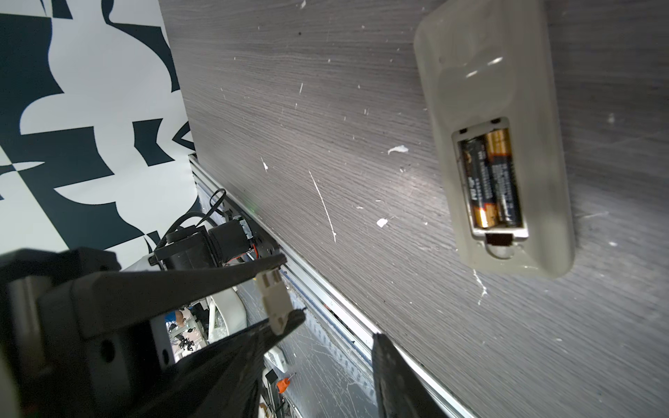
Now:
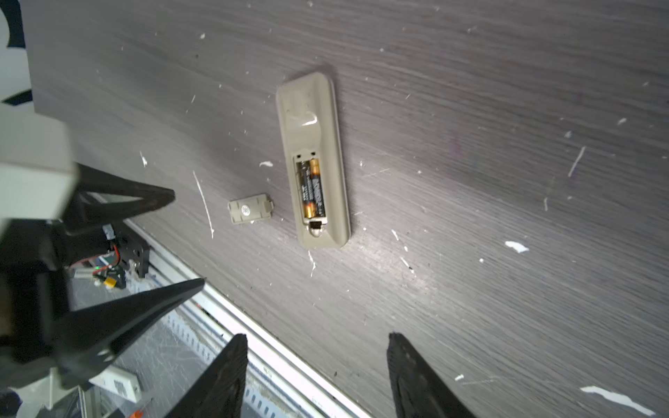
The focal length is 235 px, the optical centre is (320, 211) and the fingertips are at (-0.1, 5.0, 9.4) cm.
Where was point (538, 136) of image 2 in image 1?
out of view
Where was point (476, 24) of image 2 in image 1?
out of view
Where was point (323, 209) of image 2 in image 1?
[517, 214]
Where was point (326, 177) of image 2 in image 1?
[526, 158]
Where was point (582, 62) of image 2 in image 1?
out of view
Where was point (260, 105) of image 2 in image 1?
[385, 66]
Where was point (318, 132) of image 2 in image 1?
[507, 79]
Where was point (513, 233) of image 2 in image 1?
out of view
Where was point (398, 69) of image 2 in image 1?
out of view
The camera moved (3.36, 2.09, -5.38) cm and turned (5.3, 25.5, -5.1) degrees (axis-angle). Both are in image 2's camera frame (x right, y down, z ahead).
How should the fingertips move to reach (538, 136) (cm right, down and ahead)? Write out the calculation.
Match in image 1: out of view, so can't triangulate
Estimated depth: about 14.3 cm
Right of the camera: about 13.4 cm
Down from the camera: about -4.3 cm
From the fingertips = (right, down, depth) - fingertips = (13.4, -4.3, 14.3) - (-0.1, 5.0, 9.4) = (13.5, -9.3, 4.9) cm
Between the fingers? no
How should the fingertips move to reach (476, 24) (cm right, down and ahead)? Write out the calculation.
Match in image 1: out of view, so can't triangulate
Estimated depth: about 14.4 cm
Right of the camera: about 9.6 cm
Down from the camera: about -10.8 cm
From the fingertips = (right, down, depth) - fingertips = (9.6, -10.8, 14.4) - (-0.1, 5.0, 9.4) = (9.7, -15.8, 5.0) cm
Between the fingers? no
